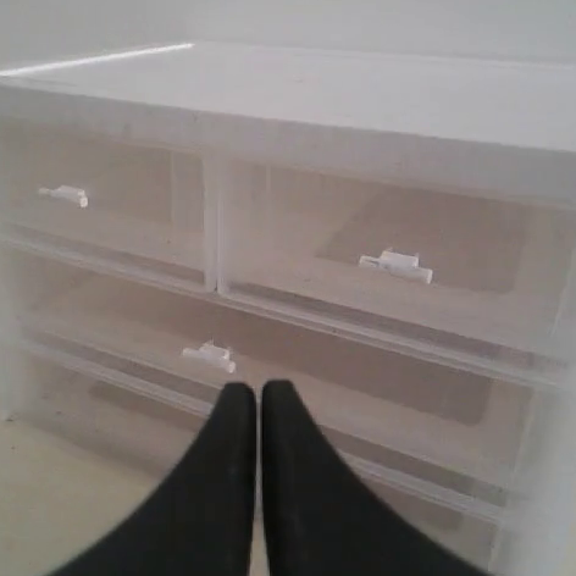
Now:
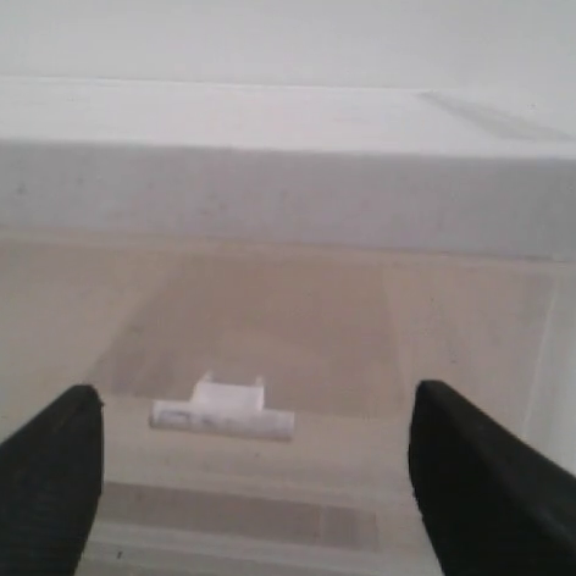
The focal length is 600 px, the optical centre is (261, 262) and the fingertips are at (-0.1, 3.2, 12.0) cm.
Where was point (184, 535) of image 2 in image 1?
[367, 330]
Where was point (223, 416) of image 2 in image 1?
[394, 265]
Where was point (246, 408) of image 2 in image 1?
[407, 264]
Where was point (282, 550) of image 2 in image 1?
[417, 345]
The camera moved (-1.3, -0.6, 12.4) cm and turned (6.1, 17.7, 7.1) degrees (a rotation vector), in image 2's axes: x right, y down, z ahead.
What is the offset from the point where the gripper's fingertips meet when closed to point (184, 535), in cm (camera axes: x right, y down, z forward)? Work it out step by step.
In image 1: (367, 330)
Lens distortion: small
With the camera's turn undone = (367, 330) rotated by (-6.1, -17.7, -7.1) degrees = (192, 393)
Shift in y = 393 - 535 = -142 px
Pixels from centre = 393 - 262 = 131 px
Depth = (focal length * move down - pixels from centre * move ahead) / shift = (600 * (-0.6) - 131 * 12.4) / (-142) = (-360 - 1624.4) / (-142) = -1984.4 / (-142) = 14.0 cm
Right of the camera = (x - centre x) * depth / focal length = (184 - 261) * 14.0 / 600 = -1.8 cm
Down from the camera = (y - centre y) * depth / focal length = (535 - 262) * 14.0 / 600 = 6.4 cm
Offset = (right, down, depth) - fingertips = (-1.8, 6.4, 14.0) - (-0.1, 3.2, 12.0) = (-1.7, 3.2, 2.0) cm
Between the fingers? no
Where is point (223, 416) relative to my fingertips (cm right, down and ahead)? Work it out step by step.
In image 1: (394, 265)
Lens distortion: small
With the camera's turn undone = (394, 265) rotated by (-6.1, -17.7, -7.1) degrees = (210, 324)
Shift in y = 324 - 416 = -92 px
Pixels from centre = 324 - 262 = 62 px
Depth = (focal length * move down - pixels from centre * move ahead) / shift = (600 * (-0.6) - 62 * 12.4) / (-92) = (-360 - 768.8) / (-92) = -1128.8 / (-92) = 12.3 cm
Right of the camera = (x - centre x) * depth / focal length = (223 - 261) * 12.3 / 600 = -0.8 cm
Down from the camera = (y - centre y) * depth / focal length = (416 - 262) * 12.3 / 600 = 3.2 cm
Offset = (right, down, depth) - fingertips = (-0.8, 3.2, 12.3) - (-0.1, 3.2, 12.0) = (-0.7, 0.0, 0.3) cm
Between the fingers? yes
